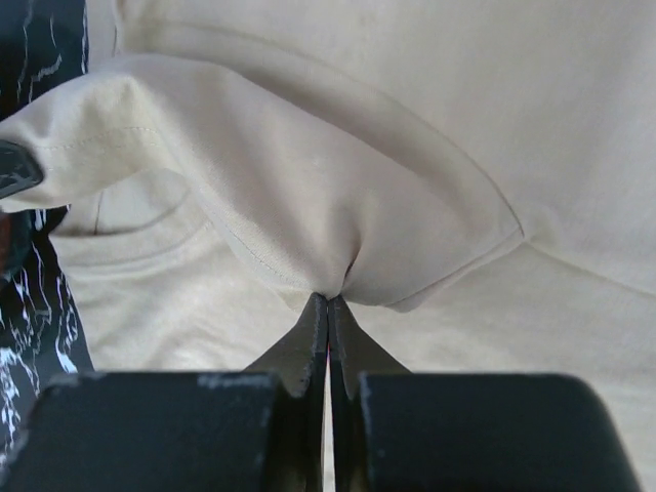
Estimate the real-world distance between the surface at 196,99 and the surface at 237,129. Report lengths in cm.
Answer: 1.7 cm
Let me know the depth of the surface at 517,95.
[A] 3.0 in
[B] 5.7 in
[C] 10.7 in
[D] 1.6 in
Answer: [B]
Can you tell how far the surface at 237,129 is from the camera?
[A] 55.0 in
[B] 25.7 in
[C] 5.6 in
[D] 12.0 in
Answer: [C]
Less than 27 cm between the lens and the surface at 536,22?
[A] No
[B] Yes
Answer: [B]
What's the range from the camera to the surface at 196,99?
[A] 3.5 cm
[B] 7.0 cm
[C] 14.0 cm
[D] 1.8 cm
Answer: [C]
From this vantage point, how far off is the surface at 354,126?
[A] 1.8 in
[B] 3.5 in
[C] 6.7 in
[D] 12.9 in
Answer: [C]
